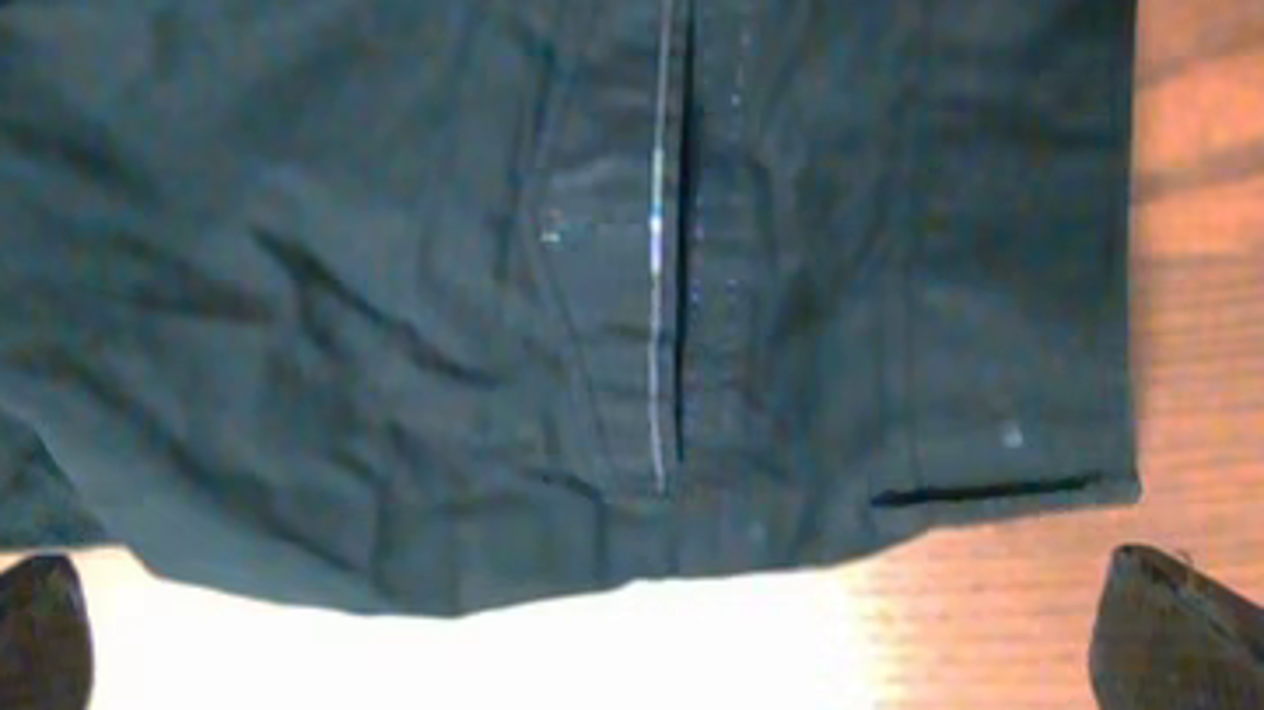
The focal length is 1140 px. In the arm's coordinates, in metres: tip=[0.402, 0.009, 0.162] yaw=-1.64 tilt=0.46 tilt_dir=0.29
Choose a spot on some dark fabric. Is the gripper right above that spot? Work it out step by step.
Dark fabric: at (386, 26)
Going straight down, the gripper lands at: (711, 384)
Offset right in the image ≈ -0.069 m
Offset up in the image ≈ 0.079 m
Image right, in the arm's axes = (cos(yaw), sin(yaw)) = (cos(-1.64), sin(-1.64)) = (-0.069, -0.998)
Image up, in the arm's axes = (-sin(yaw), cos(yaw)) = (0.998, -0.069)
Move = offset right · image right + offset up · image up = -0.069 · (-0.069, -0.998) + 0.079 · (0.998, -0.069) = (0.084, 0.063) m
New position = tip + move = (0.402, 0.009) + (0.084, 0.063) = (0.486, 0.072) m
Distance to move = √(0.084² + 0.063²) = 0.105 m
Lined up (within 0.02 m)? 0.105 ≥ 0.02, so no
